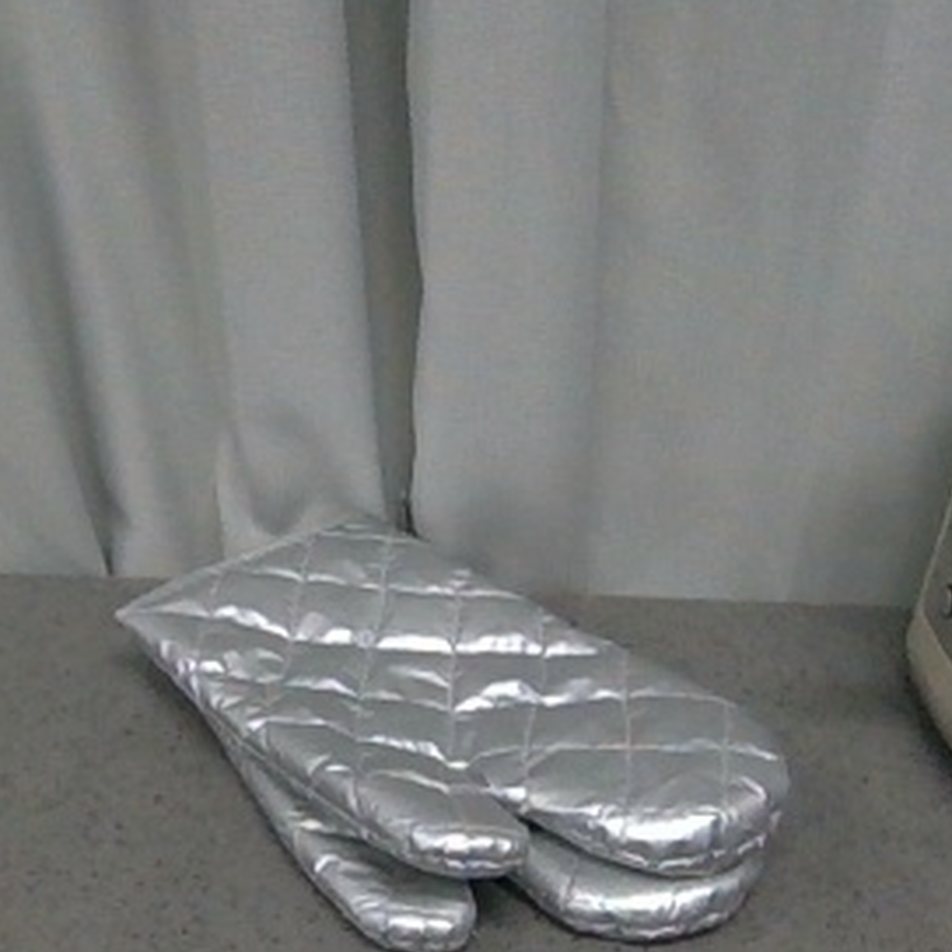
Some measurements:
- longest side of the silver quilted oven mitt near (428, 733): 28.2 centimetres
- lens-to-silver quilted oven mitt near (428, 733) distance: 55.1 centimetres
